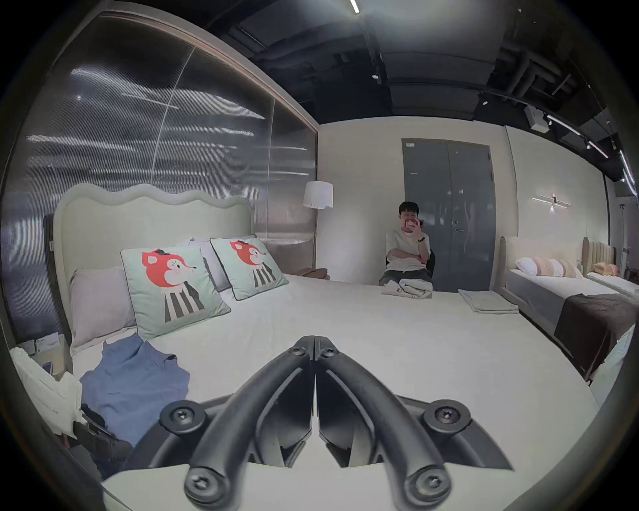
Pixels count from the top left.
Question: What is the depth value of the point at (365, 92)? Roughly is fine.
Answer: 2.4 m

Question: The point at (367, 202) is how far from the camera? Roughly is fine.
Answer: 2.7 m

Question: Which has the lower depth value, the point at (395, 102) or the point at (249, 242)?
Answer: the point at (249, 242)

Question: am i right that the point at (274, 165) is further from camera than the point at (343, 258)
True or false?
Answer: false

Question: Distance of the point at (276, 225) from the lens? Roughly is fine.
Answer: 2.1 m

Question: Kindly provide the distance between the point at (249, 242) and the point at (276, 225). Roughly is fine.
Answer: 0.9 m

